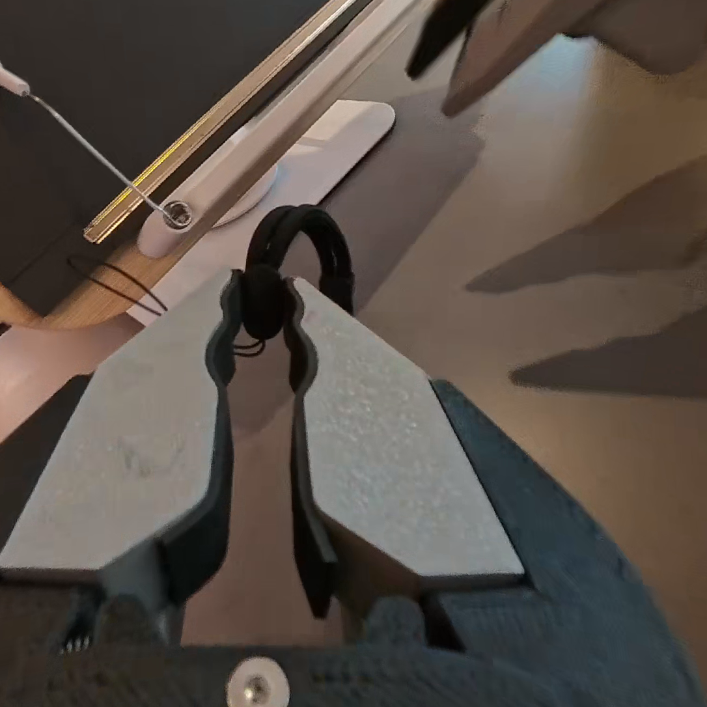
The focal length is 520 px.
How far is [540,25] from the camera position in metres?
0.153

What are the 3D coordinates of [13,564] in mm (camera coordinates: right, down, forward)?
(-42, 26, 59)

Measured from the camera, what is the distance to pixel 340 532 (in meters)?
0.071

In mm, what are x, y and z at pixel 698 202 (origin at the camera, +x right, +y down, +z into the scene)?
(139, -65, 245)

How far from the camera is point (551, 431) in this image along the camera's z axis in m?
0.204

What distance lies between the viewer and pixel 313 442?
8.3 centimetres

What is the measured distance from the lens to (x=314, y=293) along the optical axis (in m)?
0.121

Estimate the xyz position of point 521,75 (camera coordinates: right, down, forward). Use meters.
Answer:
(0.099, -0.175, 0.343)

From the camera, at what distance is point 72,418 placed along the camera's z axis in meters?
0.079

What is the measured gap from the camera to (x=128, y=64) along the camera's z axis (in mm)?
199

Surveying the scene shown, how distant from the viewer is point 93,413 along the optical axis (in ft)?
0.266

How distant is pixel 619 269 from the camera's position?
237 mm
